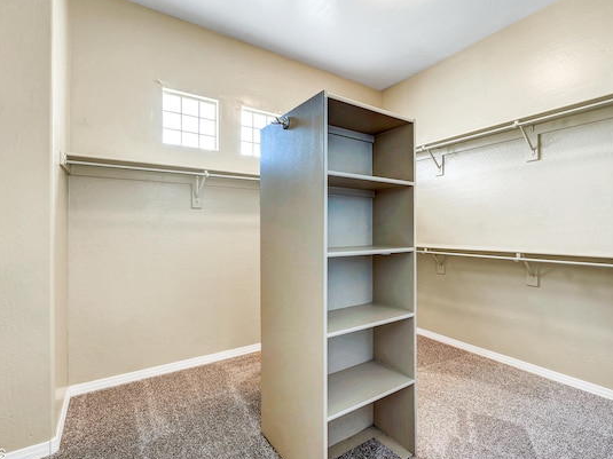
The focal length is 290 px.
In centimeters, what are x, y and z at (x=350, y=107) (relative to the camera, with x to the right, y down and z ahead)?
(20, -59, 144)

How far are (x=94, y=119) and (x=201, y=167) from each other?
2.89 ft

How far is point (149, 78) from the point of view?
8.10ft

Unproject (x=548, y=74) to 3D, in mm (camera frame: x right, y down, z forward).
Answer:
(2039, -1313, 2633)

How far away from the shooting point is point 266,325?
1.77 meters

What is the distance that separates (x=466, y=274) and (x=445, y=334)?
751 millimetres

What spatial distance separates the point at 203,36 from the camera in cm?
274

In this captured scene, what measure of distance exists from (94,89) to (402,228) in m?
2.55

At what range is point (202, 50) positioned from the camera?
274 centimetres

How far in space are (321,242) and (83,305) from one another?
82.0 inches

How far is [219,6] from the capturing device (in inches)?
96.7

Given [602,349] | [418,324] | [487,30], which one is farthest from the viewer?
[418,324]

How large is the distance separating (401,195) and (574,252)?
1620 mm

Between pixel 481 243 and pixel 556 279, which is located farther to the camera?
pixel 481 243

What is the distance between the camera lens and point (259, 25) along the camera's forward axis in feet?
8.92

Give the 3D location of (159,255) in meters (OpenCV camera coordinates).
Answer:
(-1.31, 0.23, 2.52)

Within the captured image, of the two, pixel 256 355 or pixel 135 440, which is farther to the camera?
pixel 256 355

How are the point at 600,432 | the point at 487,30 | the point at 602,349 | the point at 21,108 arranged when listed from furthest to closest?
the point at 487,30, the point at 602,349, the point at 600,432, the point at 21,108

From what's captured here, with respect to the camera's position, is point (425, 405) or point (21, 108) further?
point (425, 405)

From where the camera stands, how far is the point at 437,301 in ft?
11.4

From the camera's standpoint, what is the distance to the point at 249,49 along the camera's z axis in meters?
3.02

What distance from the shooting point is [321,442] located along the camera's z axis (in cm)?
133

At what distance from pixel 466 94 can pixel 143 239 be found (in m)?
3.53
